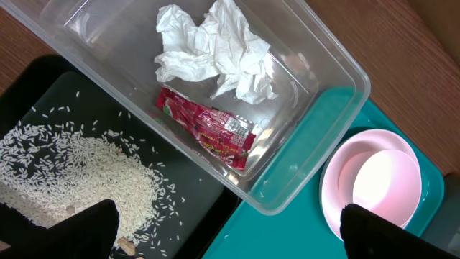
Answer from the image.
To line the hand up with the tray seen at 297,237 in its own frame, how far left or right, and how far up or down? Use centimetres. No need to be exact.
10 right; 23 down

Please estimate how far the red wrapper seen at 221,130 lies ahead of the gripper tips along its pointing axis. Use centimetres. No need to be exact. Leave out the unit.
20

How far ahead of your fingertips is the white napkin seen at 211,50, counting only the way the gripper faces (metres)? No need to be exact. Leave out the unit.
0.20

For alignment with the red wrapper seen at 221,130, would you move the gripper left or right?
left

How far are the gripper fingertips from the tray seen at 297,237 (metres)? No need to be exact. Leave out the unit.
0.31

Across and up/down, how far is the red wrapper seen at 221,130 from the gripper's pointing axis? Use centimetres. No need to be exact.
1 left; 6 down

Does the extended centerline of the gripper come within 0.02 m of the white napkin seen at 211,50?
No.

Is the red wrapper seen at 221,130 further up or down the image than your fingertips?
Up.

